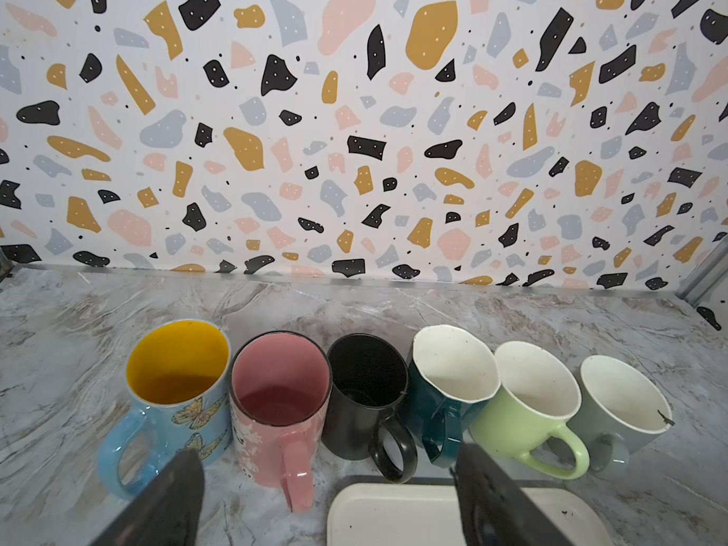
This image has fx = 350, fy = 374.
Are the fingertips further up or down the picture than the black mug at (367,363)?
down
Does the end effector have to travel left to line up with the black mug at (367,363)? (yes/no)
no
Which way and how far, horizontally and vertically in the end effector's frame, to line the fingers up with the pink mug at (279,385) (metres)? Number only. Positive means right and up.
-0.049, -0.177
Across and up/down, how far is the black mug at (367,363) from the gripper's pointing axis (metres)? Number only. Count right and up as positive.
0.043, -0.172
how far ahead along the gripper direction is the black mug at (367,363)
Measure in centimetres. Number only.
23.8
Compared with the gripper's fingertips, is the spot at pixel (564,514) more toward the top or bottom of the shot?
bottom
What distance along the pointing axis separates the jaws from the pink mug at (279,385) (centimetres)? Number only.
21.4
